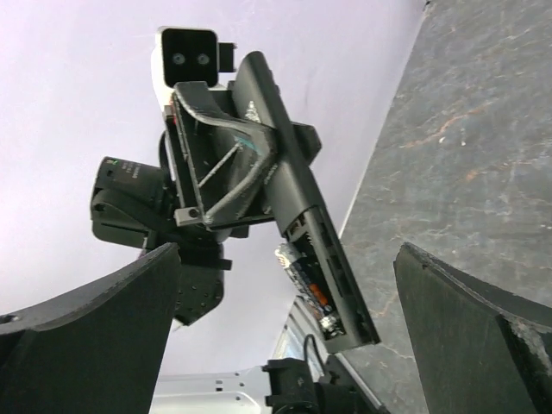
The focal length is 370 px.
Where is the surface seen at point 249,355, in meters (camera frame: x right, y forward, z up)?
(-0.058, 0.841, -0.335)

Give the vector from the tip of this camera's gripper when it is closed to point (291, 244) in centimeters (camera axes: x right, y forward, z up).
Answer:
(0.3, 2.6, 0.0)

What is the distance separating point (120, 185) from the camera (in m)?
0.30

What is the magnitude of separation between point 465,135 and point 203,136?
41.8 centimetres

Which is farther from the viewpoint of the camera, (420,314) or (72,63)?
(72,63)

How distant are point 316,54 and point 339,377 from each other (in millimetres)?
598

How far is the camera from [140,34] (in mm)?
653

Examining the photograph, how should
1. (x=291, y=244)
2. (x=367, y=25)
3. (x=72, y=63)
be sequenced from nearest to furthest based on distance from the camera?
(x=291, y=244) → (x=72, y=63) → (x=367, y=25)

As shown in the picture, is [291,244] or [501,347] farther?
[291,244]

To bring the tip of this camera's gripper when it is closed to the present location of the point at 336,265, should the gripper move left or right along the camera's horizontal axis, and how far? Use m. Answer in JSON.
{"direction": "right", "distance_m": 0.021}

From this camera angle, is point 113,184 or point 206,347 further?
point 206,347

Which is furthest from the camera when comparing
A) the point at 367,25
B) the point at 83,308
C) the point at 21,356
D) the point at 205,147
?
the point at 367,25

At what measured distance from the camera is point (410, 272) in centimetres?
12.8

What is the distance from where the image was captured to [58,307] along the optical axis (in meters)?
0.09

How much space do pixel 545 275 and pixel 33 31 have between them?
78.7 cm

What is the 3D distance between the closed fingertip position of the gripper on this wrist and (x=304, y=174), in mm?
38

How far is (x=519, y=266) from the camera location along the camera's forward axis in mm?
382

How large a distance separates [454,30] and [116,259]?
28.66 inches

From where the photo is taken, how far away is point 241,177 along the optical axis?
0.21 metres

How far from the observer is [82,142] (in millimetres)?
664

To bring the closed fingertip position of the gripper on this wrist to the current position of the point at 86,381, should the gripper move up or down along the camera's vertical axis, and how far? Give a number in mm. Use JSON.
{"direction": "down", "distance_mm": 21}

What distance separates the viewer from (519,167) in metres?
0.42

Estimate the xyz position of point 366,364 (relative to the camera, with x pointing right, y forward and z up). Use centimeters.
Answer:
(13.8, 55.7, -23.8)

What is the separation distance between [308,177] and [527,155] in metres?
0.37

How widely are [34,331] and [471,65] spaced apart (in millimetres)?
629

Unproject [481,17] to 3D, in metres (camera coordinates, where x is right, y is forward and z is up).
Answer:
(0.317, 0.557, 0.291)

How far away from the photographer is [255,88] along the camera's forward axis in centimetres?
18.7
